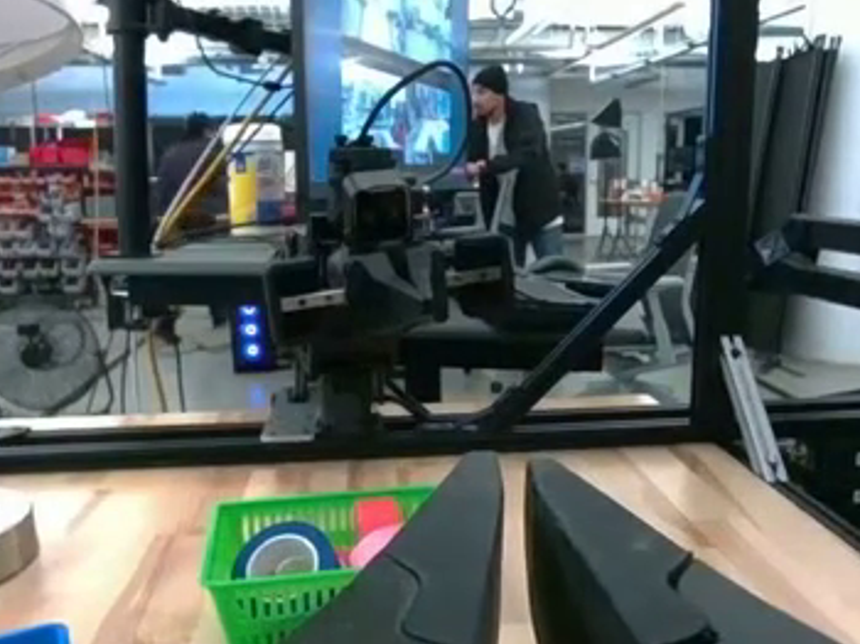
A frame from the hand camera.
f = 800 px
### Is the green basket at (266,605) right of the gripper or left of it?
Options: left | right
left

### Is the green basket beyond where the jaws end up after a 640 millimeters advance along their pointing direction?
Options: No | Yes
No

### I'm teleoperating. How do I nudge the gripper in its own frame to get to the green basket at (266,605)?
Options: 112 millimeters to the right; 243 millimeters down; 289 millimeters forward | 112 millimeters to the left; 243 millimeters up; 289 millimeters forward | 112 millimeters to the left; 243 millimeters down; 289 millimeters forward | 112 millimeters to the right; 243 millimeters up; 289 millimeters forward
112 millimeters to the left; 243 millimeters down; 289 millimeters forward

